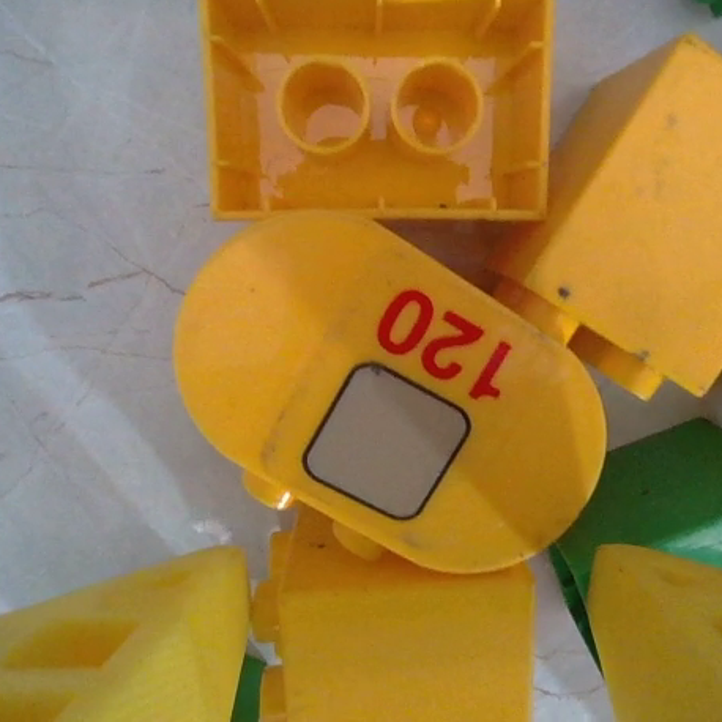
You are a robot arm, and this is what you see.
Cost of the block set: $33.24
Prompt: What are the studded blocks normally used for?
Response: Building things in play

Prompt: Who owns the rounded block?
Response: I can't tell from the photo who owns it.

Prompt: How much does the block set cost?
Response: $33.24

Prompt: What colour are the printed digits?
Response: The printed digits are red.

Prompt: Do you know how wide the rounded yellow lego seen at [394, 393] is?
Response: About 3.7cm.

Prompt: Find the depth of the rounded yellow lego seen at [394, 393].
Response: About 8.4cm.

